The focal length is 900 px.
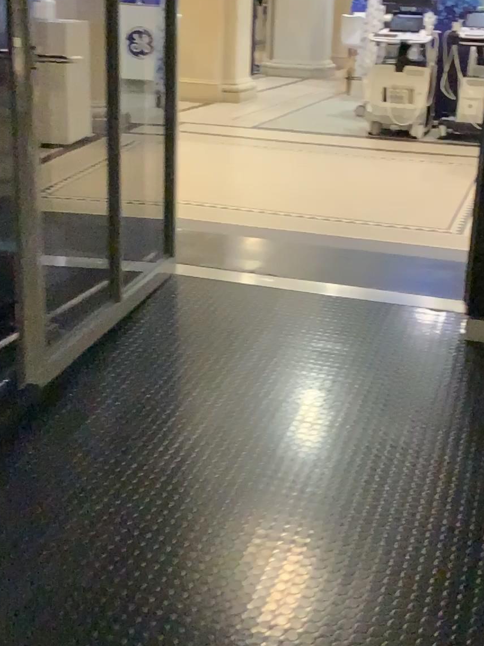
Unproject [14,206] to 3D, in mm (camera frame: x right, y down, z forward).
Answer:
(-686, -351, 2714)

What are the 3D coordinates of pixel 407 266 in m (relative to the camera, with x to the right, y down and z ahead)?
(0.80, -0.28, 4.33)

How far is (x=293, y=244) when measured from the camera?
15.3 ft

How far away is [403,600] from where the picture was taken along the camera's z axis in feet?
7.09

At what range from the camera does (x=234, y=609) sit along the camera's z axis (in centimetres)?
215

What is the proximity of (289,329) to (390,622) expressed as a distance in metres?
1.64

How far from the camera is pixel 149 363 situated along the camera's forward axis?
3293 mm

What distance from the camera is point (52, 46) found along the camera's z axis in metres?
2.74

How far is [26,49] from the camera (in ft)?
8.36

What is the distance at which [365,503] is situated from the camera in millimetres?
2517

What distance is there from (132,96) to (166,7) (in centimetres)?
42

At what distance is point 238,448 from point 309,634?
787 millimetres

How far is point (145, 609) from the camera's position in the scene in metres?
2.14

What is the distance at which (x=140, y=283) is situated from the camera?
3787 millimetres

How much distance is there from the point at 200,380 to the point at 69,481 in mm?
714

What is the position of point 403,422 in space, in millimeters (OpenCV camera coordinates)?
(519, 318, 2917)
